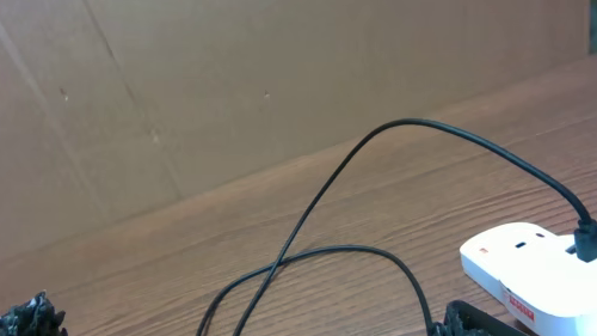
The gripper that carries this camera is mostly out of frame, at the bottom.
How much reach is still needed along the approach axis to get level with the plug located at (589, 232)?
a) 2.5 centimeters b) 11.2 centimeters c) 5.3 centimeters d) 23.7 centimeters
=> b
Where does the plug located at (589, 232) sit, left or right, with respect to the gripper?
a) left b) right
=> b
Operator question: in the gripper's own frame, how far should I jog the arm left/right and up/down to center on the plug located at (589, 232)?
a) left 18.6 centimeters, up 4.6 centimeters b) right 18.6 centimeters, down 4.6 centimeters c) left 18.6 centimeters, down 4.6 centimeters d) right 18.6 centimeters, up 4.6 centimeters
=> b
